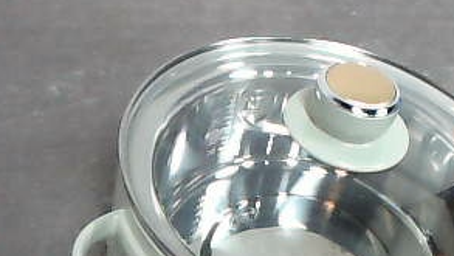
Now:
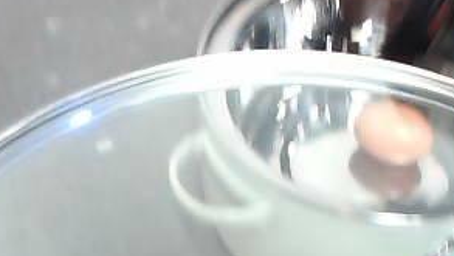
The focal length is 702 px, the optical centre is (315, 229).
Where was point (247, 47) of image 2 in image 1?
[178, 125]
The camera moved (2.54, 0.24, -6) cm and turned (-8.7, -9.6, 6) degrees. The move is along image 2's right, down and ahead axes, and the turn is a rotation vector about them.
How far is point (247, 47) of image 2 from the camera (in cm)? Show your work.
Same point in image 1: (178, 125)
Lens distortion: small
With the camera's turn undone = (178, 125) rotated by (8.7, 9.6, -6) degrees = (279, 25)
Shift in x = 279 - 247 = 32 px
Pixels from centre = 279 - 315 = -36 px
Depth = (focal length * move right - pixels from centre * move ahead) / shift = (702 * 2.54 - (-36) * (-6)) / 32 = (1783.08 - 216) / 32 = 1567.08 / 32 = 49.0 cm
